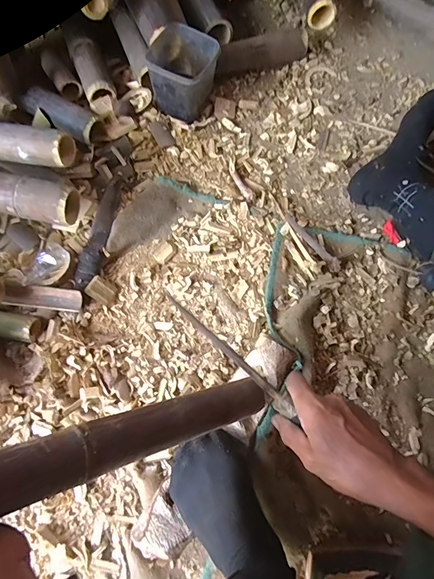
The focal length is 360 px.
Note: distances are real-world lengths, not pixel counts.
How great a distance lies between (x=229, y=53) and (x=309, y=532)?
87.5 centimetres

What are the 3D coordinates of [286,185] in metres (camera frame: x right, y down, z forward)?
(0.138, -0.206, 0.699)

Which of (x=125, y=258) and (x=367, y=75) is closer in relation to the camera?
(x=125, y=258)

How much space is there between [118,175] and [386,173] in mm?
489

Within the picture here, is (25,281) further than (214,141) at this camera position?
No

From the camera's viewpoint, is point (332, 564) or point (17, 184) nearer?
point (332, 564)

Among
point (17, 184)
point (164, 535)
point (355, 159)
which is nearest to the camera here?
point (164, 535)

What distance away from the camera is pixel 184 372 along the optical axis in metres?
0.574

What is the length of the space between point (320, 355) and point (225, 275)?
21.1 centimetres

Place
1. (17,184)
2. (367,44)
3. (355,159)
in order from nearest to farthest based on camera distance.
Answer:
(17,184), (355,159), (367,44)

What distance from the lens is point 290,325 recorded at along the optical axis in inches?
22.87

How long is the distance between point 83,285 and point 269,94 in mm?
559

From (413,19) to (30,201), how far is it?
2.947ft

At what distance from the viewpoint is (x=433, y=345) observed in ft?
1.947

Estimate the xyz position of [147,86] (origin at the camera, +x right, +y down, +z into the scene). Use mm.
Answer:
(-142, -415, 726)

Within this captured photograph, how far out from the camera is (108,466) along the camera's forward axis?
33.8 cm

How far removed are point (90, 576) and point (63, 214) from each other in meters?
0.519

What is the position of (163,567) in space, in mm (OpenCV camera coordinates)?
(-74, 386, 493)

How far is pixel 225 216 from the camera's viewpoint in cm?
66.4

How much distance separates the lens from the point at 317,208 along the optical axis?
0.685 metres

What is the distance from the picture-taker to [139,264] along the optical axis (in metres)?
0.640

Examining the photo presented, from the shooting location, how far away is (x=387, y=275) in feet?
2.069

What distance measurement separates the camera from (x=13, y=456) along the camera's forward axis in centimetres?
29.5
